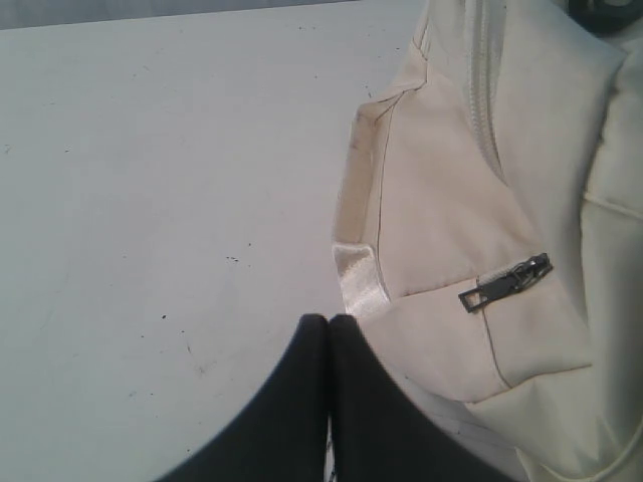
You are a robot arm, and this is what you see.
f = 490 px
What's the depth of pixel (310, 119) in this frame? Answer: 44.9 cm
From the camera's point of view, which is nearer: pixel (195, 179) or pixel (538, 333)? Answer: Pixel (538, 333)
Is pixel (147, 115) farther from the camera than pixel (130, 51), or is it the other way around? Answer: Pixel (130, 51)
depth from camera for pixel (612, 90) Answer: 12.5 cm
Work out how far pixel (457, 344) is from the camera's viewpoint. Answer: 21.5 cm
